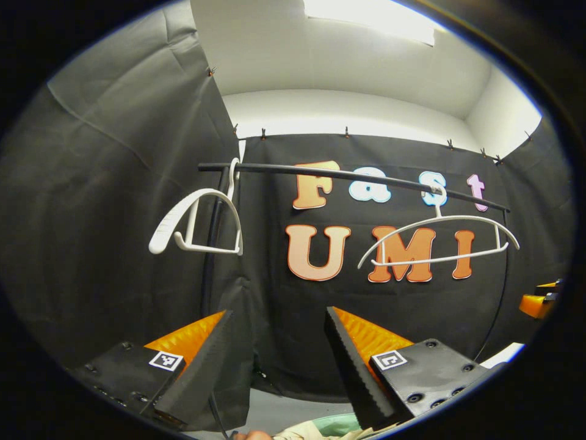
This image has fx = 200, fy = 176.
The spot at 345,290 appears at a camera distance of 876 mm.
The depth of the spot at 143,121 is 316 mm.
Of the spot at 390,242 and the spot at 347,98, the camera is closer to the spot at 390,242.
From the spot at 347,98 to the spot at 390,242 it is 2029 mm.
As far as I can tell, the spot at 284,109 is 1840 mm from the camera.
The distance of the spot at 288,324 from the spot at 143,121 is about 1131 mm.
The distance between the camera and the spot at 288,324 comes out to 899 mm.
